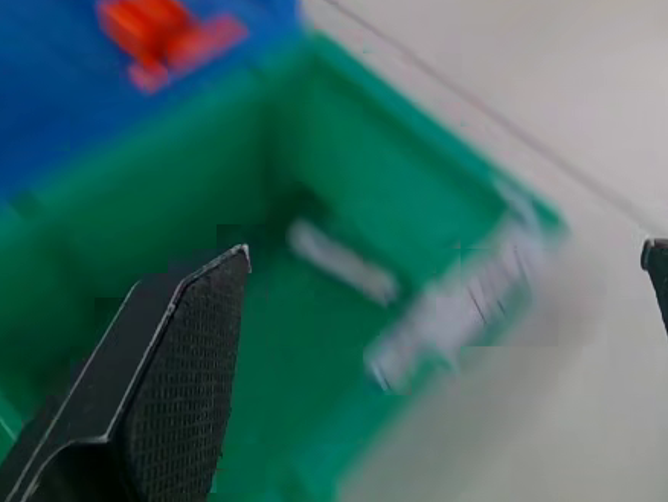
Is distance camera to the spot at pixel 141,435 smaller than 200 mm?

yep

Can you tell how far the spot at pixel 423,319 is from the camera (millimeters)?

Depth: 175 mm.

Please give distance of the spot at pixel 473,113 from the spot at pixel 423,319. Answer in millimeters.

It's about 182 mm.

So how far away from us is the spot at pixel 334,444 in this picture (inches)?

About 6.0 in.

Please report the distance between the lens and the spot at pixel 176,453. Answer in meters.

About 0.069 m from the camera.

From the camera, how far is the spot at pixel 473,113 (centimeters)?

The depth is 32.1 cm.

